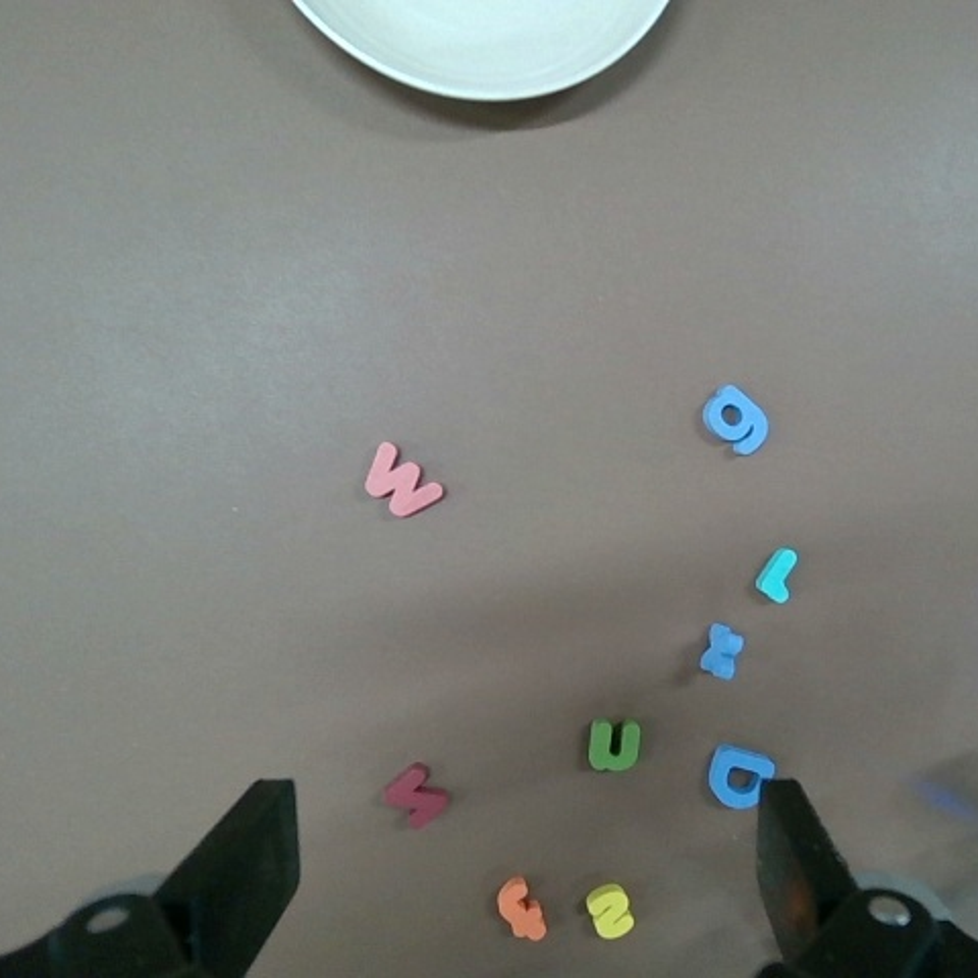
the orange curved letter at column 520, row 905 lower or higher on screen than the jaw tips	lower
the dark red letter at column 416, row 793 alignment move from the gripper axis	left 67mm and down 96mm
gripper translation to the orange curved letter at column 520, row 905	left 19mm, down 158mm and forward 209mm
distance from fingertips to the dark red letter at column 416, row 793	232mm
